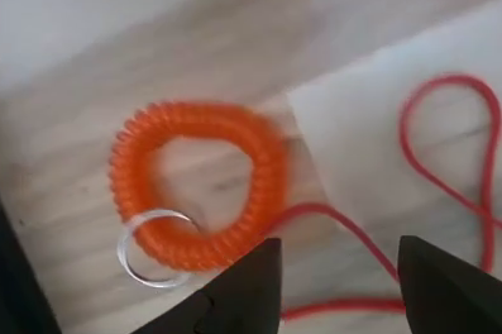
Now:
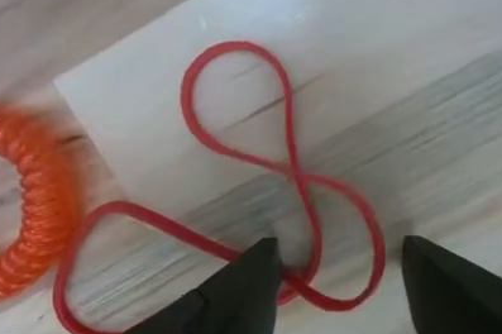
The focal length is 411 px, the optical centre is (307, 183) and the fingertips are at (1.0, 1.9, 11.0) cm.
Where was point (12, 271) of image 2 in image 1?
[229, 246]
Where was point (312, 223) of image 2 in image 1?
[485, 247]
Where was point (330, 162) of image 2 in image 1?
out of view
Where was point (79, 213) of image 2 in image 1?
[283, 206]
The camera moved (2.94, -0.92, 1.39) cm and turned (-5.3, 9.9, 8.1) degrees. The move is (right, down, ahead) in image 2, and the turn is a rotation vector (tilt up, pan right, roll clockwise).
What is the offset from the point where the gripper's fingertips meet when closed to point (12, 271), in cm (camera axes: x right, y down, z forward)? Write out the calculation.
In image 1: (229, 246)
Lens distortion: small
Without the rotation = (229, 246) rotated by (5.3, -9.9, -8.1) degrees = (161, 225)
Shift in x = 161 - 12 = 149 px
Pixels from centre = 161 - 307 = -146 px
Depth = (focal length · move right - pixels from centre · move ahead) / shift = (411 · 2.94 - (-146) · 1.39) / 149 = (1208.34 - (-202.94)) / 149 = 1411.28 / 149 = 9.5 cm
Right of the camera = (x - centre x) · depth / focal length = (12 - 307) · 9.5 / 411 = -6.8 cm
Down from the camera = (y - centre y) · depth / focal length = (271 - 183) · 9.5 / 411 = 2.0 cm
From the fingertips = (right, down, depth) - fingertips = (-6.8, 2.0, 9.5) - (1.0, 1.9, 11.0) = (-7.8, 0.1, -1.5) cm
If I closed now, would that point be between the fingertips? no
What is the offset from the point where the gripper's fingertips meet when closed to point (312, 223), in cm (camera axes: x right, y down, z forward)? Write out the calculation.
In image 1: (485, 247)
Lens distortion: small
Without the rotation = (485, 247) rotated by (5.3, -9.9, -8.1) degrees = (409, 187)
Shift in x = 409 - 312 = 97 px
Pixels from centre = 409 - 307 = 102 px
Depth = (focal length · move right - pixels from centre · move ahead) / shift = (411 · 2.94 - 102 · 1.39) / 97 = (1208.34 - 141.78) / 97 = 1066.56 / 97 = 11.0 cm
Right of the camera = (x - centre x) · depth / focal length = (312 - 307) · 11.0 / 411 = 0.1 cm
Down from the camera = (y - centre y) · depth / focal length = (223 - 183) · 11.0 / 411 = 1.1 cm
From the fingertips = (right, down, depth) - fingertips = (0.1, 1.1, 11.0) - (1.0, 1.9, 11.0) = (-0.9, -0.8, 0.0) cm
If I closed now, would that point be between the fingertips? yes
